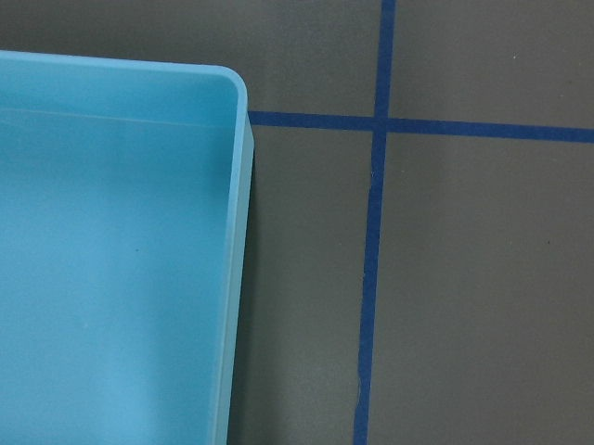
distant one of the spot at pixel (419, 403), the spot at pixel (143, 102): the spot at pixel (419, 403)
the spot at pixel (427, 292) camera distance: 317mm
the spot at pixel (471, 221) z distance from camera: 316mm
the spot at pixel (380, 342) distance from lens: 318mm
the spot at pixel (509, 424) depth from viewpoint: 316mm
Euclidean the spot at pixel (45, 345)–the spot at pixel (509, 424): 351mm
